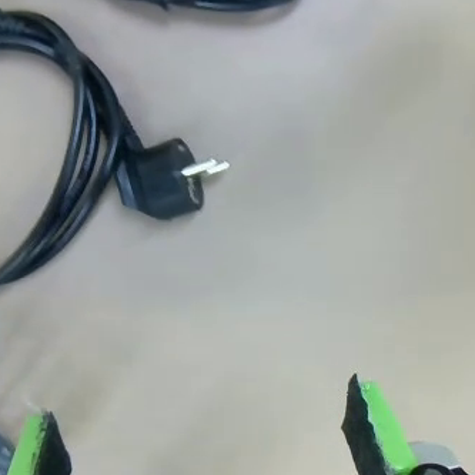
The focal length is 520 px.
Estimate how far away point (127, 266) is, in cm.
27.6
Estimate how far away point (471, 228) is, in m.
0.28
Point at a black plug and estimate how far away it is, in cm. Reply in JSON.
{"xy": [160, 177], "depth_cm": 23.8}
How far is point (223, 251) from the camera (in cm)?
27.6
